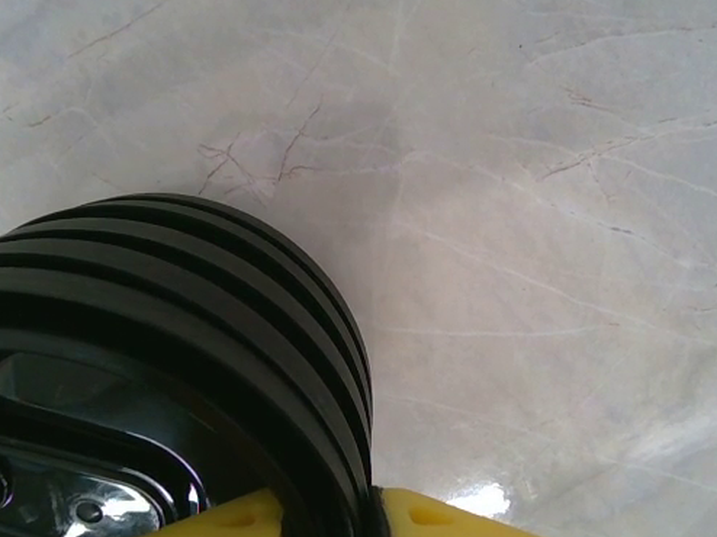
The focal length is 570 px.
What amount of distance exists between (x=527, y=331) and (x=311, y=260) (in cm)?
5.7

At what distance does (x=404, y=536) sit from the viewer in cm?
7.1

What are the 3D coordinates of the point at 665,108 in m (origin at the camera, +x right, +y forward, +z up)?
(0.070, 0.137, 0.037)

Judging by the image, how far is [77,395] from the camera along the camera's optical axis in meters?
0.091

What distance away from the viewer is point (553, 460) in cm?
15.3

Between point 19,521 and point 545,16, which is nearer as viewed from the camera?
point 19,521

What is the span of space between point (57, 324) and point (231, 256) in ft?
0.117

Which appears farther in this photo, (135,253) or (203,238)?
(203,238)

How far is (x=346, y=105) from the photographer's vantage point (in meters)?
0.133

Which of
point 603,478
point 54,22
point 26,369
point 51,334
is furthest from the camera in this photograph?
point 603,478

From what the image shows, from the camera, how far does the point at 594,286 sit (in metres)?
0.144

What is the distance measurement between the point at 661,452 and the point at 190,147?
0.144m

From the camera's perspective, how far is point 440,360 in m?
0.146

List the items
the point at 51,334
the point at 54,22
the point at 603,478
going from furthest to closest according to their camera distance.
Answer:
the point at 603,478
the point at 54,22
the point at 51,334

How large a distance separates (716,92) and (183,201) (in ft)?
0.404

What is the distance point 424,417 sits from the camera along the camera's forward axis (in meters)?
0.149

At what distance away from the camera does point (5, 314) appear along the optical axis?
6.6 cm

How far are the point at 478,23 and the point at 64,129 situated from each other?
98mm

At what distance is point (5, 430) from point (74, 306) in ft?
0.129

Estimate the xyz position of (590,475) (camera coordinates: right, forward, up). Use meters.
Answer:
(0.062, 0.154, -0.056)

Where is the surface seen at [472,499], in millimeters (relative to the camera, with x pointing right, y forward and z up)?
(31, 154, -63)

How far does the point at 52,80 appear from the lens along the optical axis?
0.422 feet

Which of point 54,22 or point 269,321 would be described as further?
point 54,22
